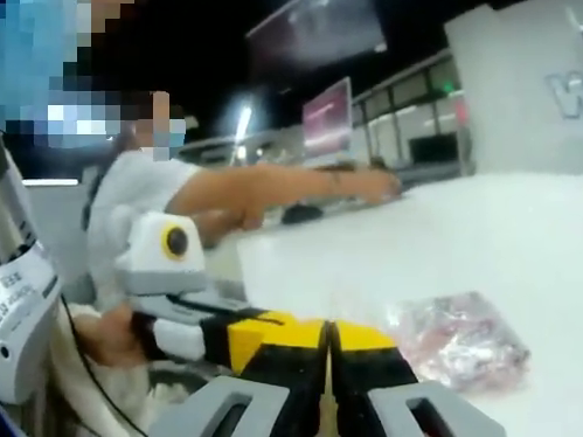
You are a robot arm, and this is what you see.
So how much further back is the point at (491, 75) than the point at (365, 221), then? Report lengths in metres. Approx. 1.43m.
If I'm looking through this camera, how far away is the point at (403, 296)? Report lengths in metres. Approx. 0.19m.
Distance of the point at (407, 94) from the lens? Report lengths in metres. Approx. 3.77m.
How far does the point at (335, 115) lie from the point of view of this shot? Report lengths in metres. Approx. 0.73m.
what is distance of the point at (422, 104) to the camera
Report lengths in metres. Approx. 3.55m.
distance from camera to the point at (383, 113)? Report lengths in metres. Approx. 4.39m.
